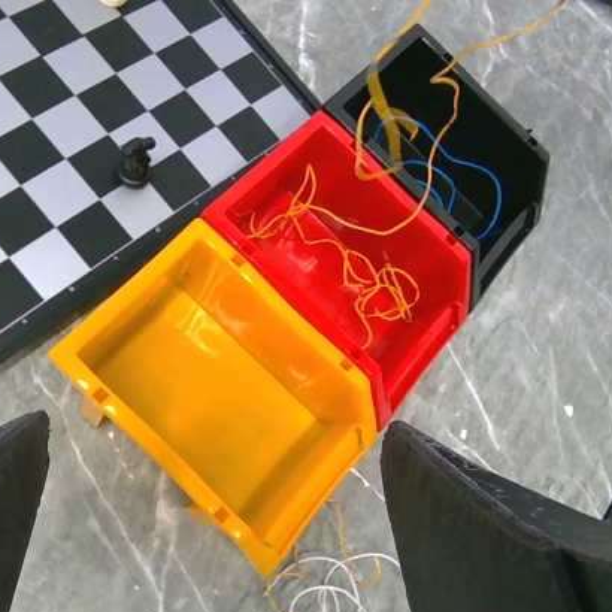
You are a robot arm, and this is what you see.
<question>Left or right: which way must the jaws travel to line up with the yellow bin located at (254, 411)?
A) left
B) right</question>
<answer>B</answer>
<question>Left or right: which way must the jaws travel to line up with the black bin located at (485, 138)?
A) right
B) left</question>
<answer>A</answer>
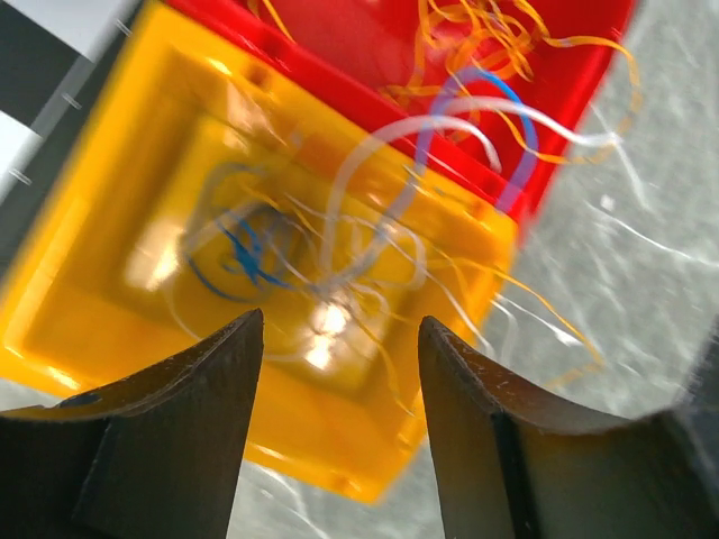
<question>Left or right: which way must the jaws travel to line up with the yellow bin located at (103, 297)?
A) right
B) left</question>
<answer>B</answer>
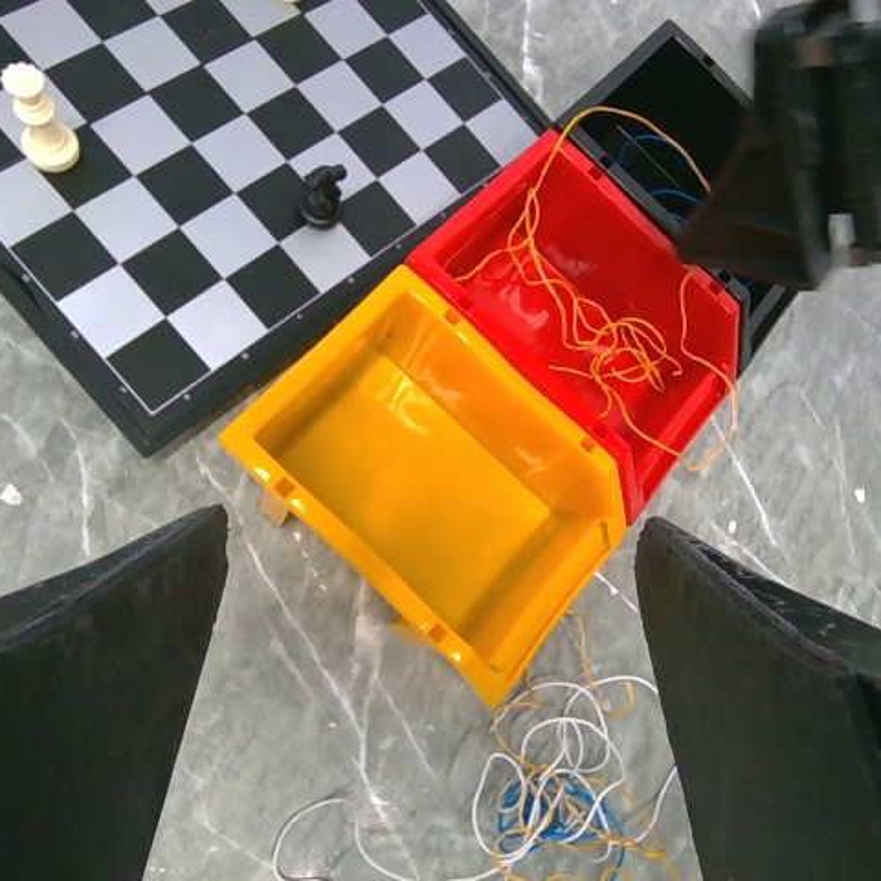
<question>Left or right: which way must the jaws travel to line up with the yellow bin located at (401, 439)?
A) right
B) left</question>
<answer>B</answer>
